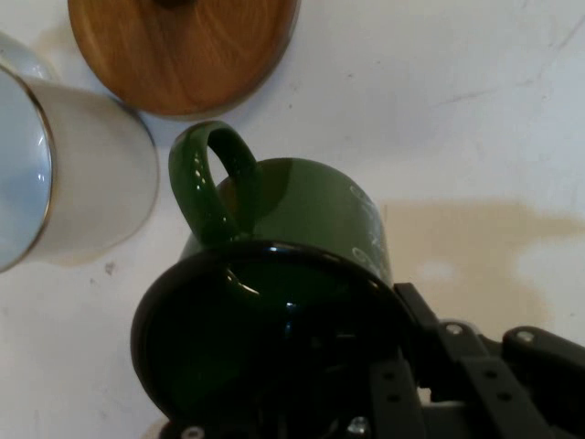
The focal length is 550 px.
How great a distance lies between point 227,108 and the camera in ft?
1.111

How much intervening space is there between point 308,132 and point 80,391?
0.240m

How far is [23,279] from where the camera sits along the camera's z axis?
1.308 ft

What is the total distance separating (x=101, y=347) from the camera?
0.379 metres

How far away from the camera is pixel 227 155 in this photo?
18.4 centimetres

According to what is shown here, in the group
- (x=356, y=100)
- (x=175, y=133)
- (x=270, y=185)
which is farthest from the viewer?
(x=175, y=133)

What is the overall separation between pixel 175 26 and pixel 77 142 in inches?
4.06

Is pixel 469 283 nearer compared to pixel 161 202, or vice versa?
pixel 469 283

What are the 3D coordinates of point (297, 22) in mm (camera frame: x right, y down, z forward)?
(3, -114, 322)

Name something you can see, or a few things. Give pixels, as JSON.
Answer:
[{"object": "green mug", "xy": [302, 275]}]

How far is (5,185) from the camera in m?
0.259

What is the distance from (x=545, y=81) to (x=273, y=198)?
0.186 meters

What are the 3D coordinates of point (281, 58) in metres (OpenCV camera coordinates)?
(-0.007, -0.095, 0.326)

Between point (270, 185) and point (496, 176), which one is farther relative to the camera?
point (496, 176)

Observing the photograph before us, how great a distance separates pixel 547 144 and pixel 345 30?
0.124 m

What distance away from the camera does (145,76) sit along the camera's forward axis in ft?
1.135

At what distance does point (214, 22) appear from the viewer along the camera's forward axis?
0.329 m

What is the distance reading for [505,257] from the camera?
0.955ft
